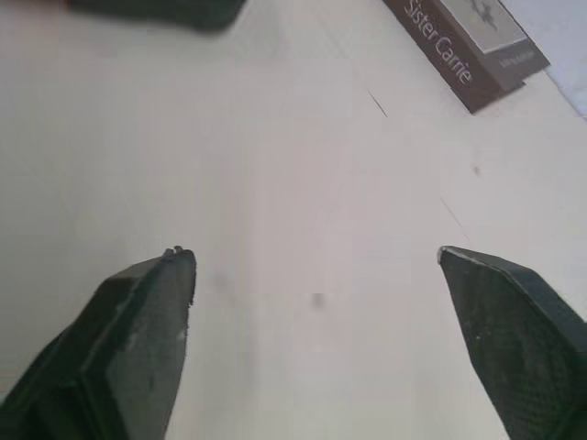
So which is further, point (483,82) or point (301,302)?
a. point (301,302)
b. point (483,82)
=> b. point (483,82)
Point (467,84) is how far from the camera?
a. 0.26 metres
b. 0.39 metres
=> b. 0.39 metres
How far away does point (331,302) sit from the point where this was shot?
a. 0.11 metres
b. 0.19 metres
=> b. 0.19 metres
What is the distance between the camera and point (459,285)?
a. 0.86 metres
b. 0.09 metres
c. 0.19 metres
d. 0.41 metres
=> b. 0.09 metres
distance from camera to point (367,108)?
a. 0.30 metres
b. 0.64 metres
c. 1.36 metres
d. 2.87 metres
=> a. 0.30 metres
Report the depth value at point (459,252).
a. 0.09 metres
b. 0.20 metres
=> a. 0.09 metres
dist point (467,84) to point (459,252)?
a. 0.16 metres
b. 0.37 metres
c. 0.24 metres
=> b. 0.37 metres
